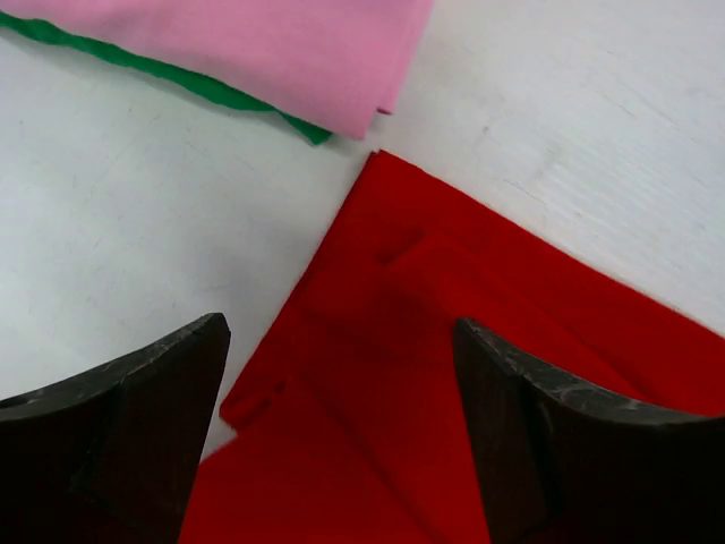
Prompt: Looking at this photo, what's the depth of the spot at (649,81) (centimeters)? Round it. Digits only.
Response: 20

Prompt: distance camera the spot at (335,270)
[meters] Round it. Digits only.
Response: 0.20

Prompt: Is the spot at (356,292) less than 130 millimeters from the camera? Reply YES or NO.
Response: NO

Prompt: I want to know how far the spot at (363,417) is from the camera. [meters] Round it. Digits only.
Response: 0.20

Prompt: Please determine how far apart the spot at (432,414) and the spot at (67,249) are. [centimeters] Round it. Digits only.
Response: 18

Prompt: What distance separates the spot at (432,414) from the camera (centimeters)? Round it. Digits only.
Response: 20

